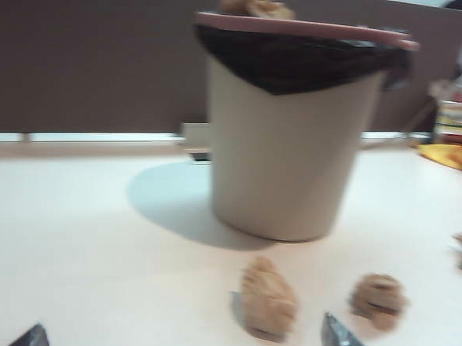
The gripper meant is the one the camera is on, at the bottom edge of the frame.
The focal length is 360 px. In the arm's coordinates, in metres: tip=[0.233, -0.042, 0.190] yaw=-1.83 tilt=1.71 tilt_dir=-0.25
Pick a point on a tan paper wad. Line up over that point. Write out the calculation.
Tan paper wad: pixel (268, 299)
Spot straight below the gripper: below the image
Error right in the image: about 0.065 m
Error up in the image: about 0.187 m
Image right, in the arm's axes = (cos(yaw), sin(yaw)) = (cos(-1.83), sin(-1.83)) = (-0.256, -0.967)
Image up, in the arm's axes = (-sin(yaw), cos(yaw)) = (0.967, -0.256)
Move = error right * image right + error up * image up = 0.065 * (-0.256, -0.967) + 0.187 * (0.967, -0.256) = (0.164, -0.111) m
Target = tip + move = (0.233, -0.042) + (0.164, -0.111) = (0.397, -0.153) m
Length of the move = sqrt(0.164^2 + (-0.111)^2) = 0.198 m
Lined up before moving (within 0.02 m)? 0.198 >= 0.02, so no
